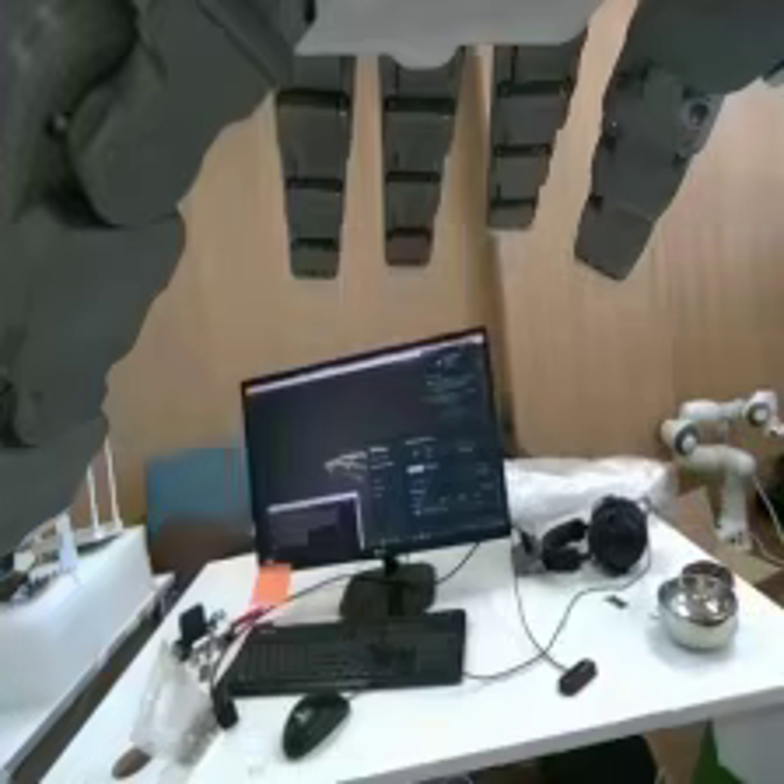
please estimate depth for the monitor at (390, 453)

1003 millimetres

